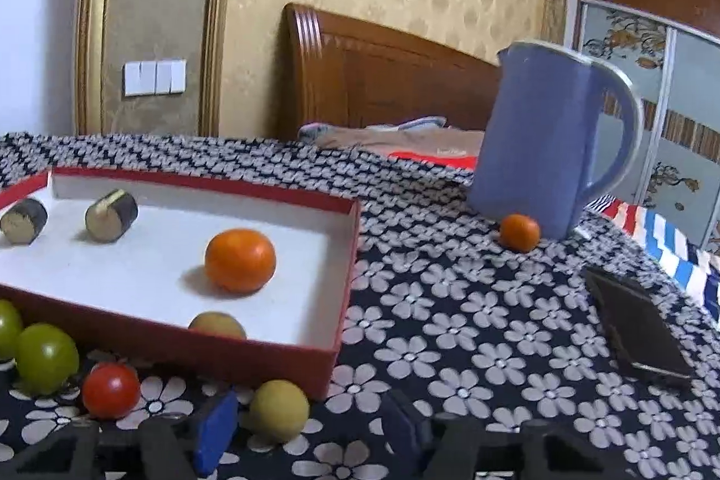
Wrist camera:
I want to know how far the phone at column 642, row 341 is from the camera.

approx. 24.6 centimeters

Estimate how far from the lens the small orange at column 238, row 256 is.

approx. 24.6 centimeters

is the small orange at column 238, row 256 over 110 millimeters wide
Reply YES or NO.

NO

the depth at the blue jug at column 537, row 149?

approx. 40.5 centimeters

